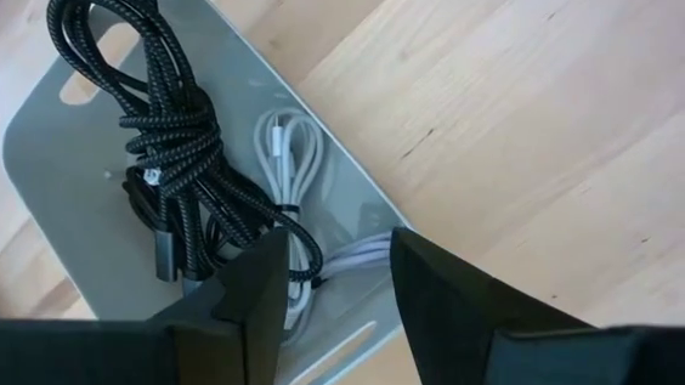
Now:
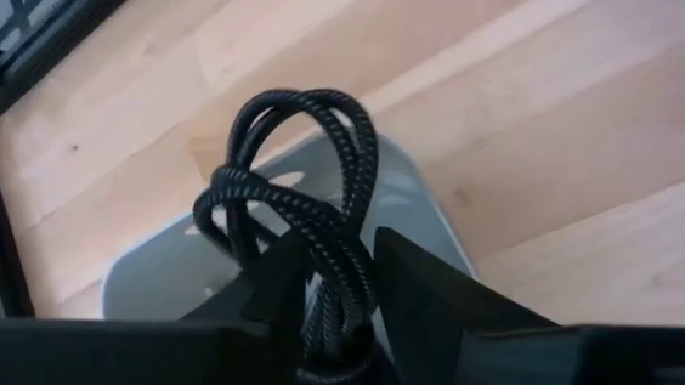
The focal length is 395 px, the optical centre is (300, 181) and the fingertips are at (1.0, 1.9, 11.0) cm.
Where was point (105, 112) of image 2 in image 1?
[4, 79]
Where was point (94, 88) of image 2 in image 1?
out of view
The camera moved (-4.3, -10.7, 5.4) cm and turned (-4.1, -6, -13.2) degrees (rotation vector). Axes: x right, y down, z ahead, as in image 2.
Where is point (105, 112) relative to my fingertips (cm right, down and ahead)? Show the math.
Same point in image 1: (4, 79)
Lens distortion: small
Corrected for the turn = (4, 79) rotated by (4.1, 6, 13.2) degrees = (89, -2)
Shift in y = -2 - 112 = -114 px
Pixels from centre = -2 - 181 = -183 px
Depth = (focal length × move down - pixels from centre × move ahead) / shift = (395 × (-10.7) - (-183) × 5.4) / (-114) = (-4226.5 - (-988.2)) / (-114) = -3238.3 / (-114) = 28.4 cm
Right of the camera ≈ -14.2 cm
Down from the camera ≈ -5.0 cm
From the fingertips = (right, down, depth) - fingertips = (-14.2, -5.0, 28.4) - (1.0, 1.9, 11.0) = (-15.2, -6.9, 17.4) cm
If I closed now, would that point be between the fingertips? no
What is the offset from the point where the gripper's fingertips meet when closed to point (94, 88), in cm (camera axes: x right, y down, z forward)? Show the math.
Same point in image 1: out of view, so can't triangulate
Estimated depth ≈ 28.3 cm
Right of the camera ≈ -15.0 cm
Down from the camera ≈ -6.8 cm
From the fingertips = (right, down, depth) - fingertips = (-15.0, -6.8, 28.3) - (1.0, 1.9, 11.0) = (-16.0, -8.7, 17.3) cm
If I closed now, would that point be between the fingertips? no
